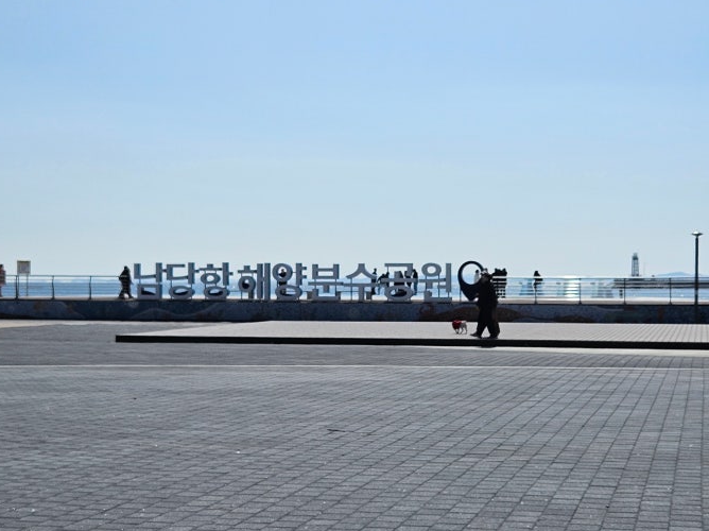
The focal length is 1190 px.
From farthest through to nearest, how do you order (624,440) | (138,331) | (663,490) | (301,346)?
1. (138,331)
2. (301,346)
3. (624,440)
4. (663,490)

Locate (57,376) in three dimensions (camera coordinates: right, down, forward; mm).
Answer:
(-4645, 1737, 18644)

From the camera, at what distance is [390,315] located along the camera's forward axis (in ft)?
143

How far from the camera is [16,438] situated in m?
11.3

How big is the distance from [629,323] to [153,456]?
109 feet

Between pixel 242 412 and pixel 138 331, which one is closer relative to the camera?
pixel 242 412

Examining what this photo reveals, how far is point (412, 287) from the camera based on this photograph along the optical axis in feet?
150

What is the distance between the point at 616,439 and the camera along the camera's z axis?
11.2 meters

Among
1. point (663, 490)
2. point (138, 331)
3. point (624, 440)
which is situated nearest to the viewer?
point (663, 490)

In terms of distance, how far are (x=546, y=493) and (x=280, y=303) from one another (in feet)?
121

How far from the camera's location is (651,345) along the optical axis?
26470mm

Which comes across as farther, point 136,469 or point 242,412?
point 242,412

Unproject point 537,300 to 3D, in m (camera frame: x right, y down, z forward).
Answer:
(6.94, 1.31, 44.97)

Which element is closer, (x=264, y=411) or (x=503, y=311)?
(x=264, y=411)

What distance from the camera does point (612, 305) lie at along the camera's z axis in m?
42.0

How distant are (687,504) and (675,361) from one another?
14.8 metres

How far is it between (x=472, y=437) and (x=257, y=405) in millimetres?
3687

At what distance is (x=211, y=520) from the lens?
24.6 feet

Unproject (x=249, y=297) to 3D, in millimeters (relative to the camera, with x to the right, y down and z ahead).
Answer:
(-4200, 1302, 47784)

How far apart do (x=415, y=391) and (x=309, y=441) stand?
208 inches

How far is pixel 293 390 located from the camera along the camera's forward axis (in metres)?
16.2

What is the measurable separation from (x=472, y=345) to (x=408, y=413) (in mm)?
14560

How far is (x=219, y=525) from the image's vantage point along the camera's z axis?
7.35 meters
